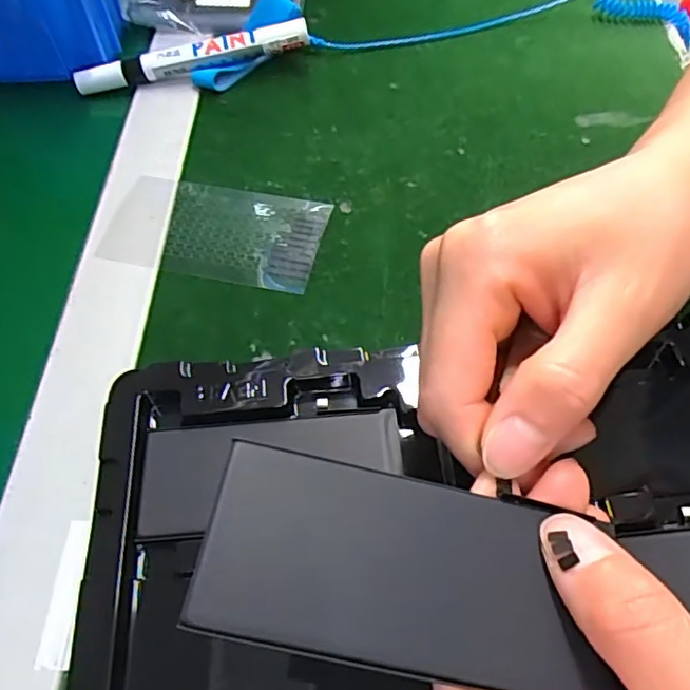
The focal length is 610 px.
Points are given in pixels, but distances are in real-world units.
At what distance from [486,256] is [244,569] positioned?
99 mm

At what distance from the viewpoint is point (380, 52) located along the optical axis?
0.39 metres

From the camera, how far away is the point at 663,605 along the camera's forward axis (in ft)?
0.41

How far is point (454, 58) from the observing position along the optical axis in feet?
1.26

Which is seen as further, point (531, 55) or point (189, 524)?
point (531, 55)

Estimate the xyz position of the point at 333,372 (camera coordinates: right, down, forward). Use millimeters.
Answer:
(-5, 12, 253)

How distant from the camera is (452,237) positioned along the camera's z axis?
0.559 ft

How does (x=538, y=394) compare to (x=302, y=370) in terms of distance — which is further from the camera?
(x=302, y=370)

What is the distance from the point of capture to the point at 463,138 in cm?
34.0

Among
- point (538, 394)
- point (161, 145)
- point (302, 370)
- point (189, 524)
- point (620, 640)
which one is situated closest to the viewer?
point (620, 640)

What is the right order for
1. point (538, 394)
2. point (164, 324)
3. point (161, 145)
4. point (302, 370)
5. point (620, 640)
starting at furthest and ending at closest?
point (161, 145) > point (164, 324) > point (302, 370) > point (538, 394) > point (620, 640)

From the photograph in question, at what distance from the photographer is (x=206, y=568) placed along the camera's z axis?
0.13m

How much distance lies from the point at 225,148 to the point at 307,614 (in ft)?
0.91

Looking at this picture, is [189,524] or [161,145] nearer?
[189,524]

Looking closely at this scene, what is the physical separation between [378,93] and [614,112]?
0.14 metres

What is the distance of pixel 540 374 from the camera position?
0.16 metres

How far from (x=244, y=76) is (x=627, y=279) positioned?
29.0cm

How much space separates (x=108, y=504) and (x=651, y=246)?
0.20 meters

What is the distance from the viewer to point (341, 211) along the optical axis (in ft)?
1.04

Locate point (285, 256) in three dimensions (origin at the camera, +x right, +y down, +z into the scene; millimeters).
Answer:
(-29, -43, 298)

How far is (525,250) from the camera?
165mm

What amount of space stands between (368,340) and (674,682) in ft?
0.59

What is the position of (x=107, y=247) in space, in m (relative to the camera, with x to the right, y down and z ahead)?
(-0.118, -0.048, 0.305)
